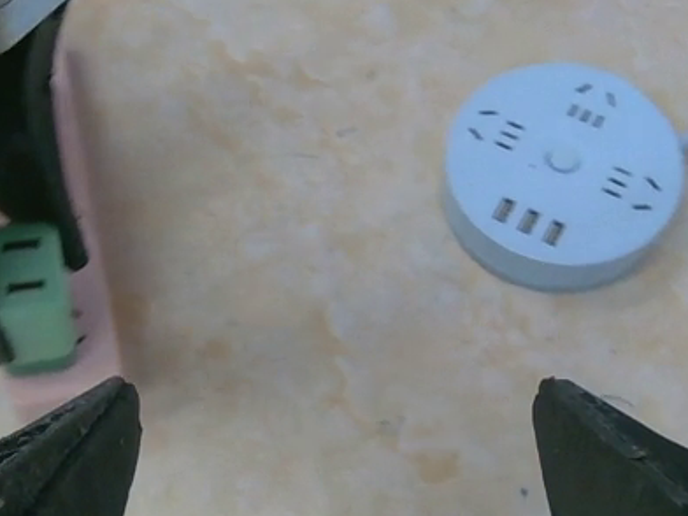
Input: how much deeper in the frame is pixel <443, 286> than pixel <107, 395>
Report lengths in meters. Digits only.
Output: 0.222
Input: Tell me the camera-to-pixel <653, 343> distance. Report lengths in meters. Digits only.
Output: 0.336
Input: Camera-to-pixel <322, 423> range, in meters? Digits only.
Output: 0.331
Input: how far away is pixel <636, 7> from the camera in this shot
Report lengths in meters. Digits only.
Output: 0.417
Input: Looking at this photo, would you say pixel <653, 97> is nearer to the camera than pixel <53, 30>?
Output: No.
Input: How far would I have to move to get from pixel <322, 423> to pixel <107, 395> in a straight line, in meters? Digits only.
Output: 0.207
